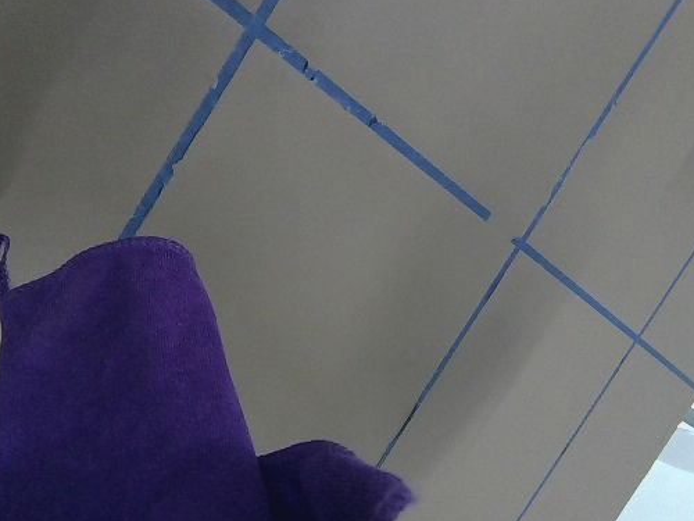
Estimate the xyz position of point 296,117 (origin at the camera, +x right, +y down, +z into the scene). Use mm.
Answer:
(-36, -101, 452)

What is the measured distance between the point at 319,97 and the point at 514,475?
0.573 meters

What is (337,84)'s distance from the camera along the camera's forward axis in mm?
462

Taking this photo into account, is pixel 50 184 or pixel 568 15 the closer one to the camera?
pixel 50 184

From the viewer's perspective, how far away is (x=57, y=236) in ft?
1.269

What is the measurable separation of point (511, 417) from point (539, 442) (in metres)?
0.085

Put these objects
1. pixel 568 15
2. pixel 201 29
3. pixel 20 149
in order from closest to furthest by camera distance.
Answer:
pixel 20 149
pixel 201 29
pixel 568 15

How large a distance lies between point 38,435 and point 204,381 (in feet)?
0.180

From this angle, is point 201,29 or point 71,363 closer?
point 71,363

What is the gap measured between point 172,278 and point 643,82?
23.88 inches

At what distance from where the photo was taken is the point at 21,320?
25.1cm

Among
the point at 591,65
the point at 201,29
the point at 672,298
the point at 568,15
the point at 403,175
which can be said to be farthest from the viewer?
the point at 672,298

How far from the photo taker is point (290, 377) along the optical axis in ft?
1.830

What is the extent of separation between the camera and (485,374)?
71.6 centimetres

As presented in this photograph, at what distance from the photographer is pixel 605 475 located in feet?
3.165

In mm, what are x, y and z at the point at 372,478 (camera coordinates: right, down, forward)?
(6, 54, 161)

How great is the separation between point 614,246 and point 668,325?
18.5 centimetres

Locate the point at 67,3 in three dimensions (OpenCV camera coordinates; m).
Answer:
(-0.150, -0.137, 0.336)

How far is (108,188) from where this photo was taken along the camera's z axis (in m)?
0.393

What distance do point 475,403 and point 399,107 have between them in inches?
14.44

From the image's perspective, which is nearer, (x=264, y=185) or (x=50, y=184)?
(x=50, y=184)

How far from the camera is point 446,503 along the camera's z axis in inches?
29.62

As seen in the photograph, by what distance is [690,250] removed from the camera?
2.981 feet
